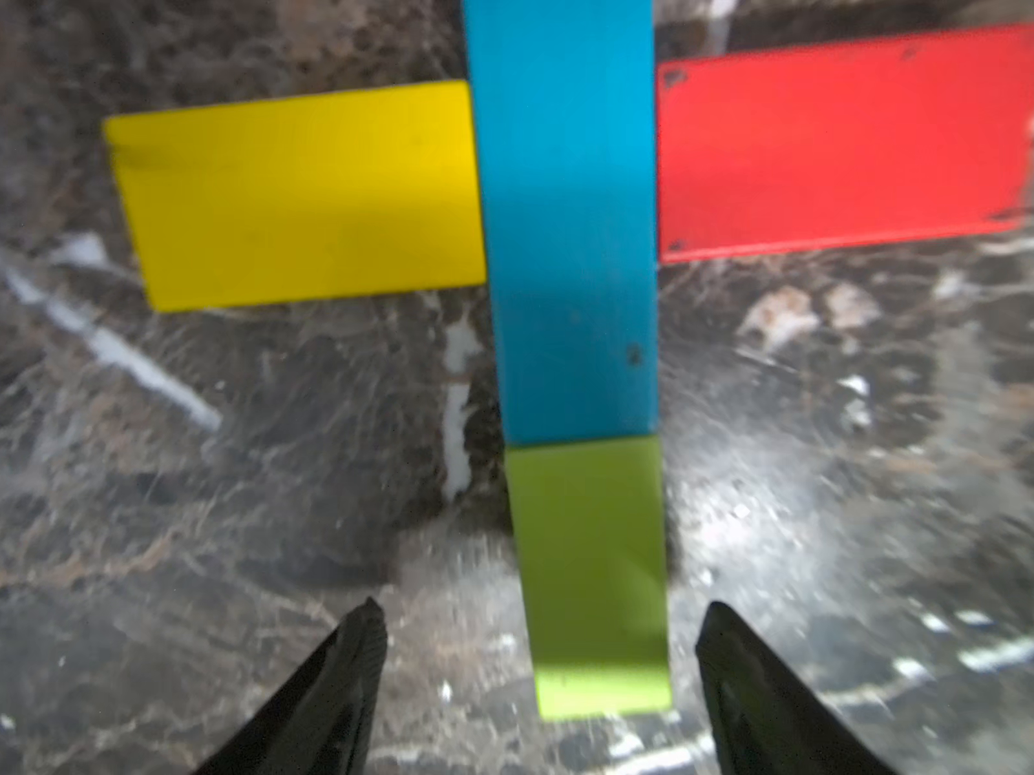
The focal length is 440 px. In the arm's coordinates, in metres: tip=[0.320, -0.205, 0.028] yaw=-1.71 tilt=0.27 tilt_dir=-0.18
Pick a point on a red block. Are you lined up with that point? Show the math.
Red block: pixel (844, 142)
Where the gripper would land: (533, 622)
Offset right in the image ≈ 0.051 m
Offset up in the image ≈ 0.089 m
Image right, in the arm's axes = (cos(yaw), sin(yaw)) = (cos(-1.71), sin(-1.71)) = (-0.139, -0.990)
Image up, in the arm's axes = (-sin(yaw), cos(yaw)) = (0.990, -0.139)
Move = offset right × image right + offset up × image up = 0.051 × (-0.139, -0.990) + 0.089 × (0.990, -0.139) = (0.081, -0.063) m
New position = tip + move = (0.320, -0.205) + (0.081, -0.063) = (0.401, -0.268) m
Length of the move = √(0.081² + (-0.063)²) = 0.103 m
Lined up (within 0.02 m)? 0.103 ≥ 0.02, so no
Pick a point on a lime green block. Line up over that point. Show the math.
Lime green block: pixel (588, 569)
Where the gripper would land: (533, 622)
Offset right in the image ≈ 0.011 m
Offset up in the image ≈ 0.015 m
Image right, in the arm's axes = (cos(yaw), sin(yaw)) = (cos(-1.71), sin(-1.71)) = (-0.139, -0.990)
Image up, in the arm's axes = (-sin(yaw), cos(yaw)) = (0.990, -0.139)
Move = offset right × image right + offset up × image up = 0.011 × (-0.139, -0.990) + 0.015 × (0.990, -0.139) = (0.013, -0.013) m
New position = tip + move = (0.320, -0.205) + (0.013, -0.013) = (0.333, -0.218) m
Length of the move = √(0.013² + (-0.013)²) = 0.018 m
Lined up already (within 0.02 m)? 0.018 < 0.02, so yes
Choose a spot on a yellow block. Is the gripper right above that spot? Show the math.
Yellow block: pixel (300, 194)
Where the gripper would land: (533, 622)
Offset right in the image ≈ -0.039 m
Offset up in the image ≈ 0.082 m
Image right, in the arm's axes = (cos(yaw), sin(yaw)) = (cos(-1.71), sin(-1.71)) = (-0.139, -0.990)
Image up, in the arm's axes = (-sin(yaw), cos(yaw)) = (0.990, -0.139)
Move = offset right × image right + offset up × image up = -0.039 × (-0.139, -0.990) + 0.082 × (0.990, -0.139) = (0.087, 0.027) m
New position = tip + move = (0.320, -0.205) + (0.087, 0.027) = (0.407, -0.178) m
Length of the move = √(0.087² + 0.027²) = 0.091 m
Lined up (within 0.02 m)? 0.091 ≥ 0.02, so no
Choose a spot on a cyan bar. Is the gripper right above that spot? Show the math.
Cyan bar: pixel (562, 222)
Where the gripper would land: (533, 622)
Offset right in the image ≈ 0.005 m
Offset up in the image ≈ 0.077 m
Image right, in the arm's axes = (cos(yaw), sin(yaw)) = (cos(-1.71), sin(-1.71)) = (-0.139, -0.990)
Image up, in the arm's axes = (-sin(yaw), cos(yaw)) = (0.990, -0.139)
Move = offset right × image right + offset up × image up = 0.005 × (-0.139, -0.990) + 0.077 × (0.990, -0.139) = (0.076, -0.016) m
New position = tip + move = (0.320, -0.205) + (0.076, -0.016) = (0.396, -0.221) m
Length of the move = √(0.076² + (-0.016)²) = 0.078 m
Lined up (within 0.02 m)? 0.078 ≥ 0.02, so no
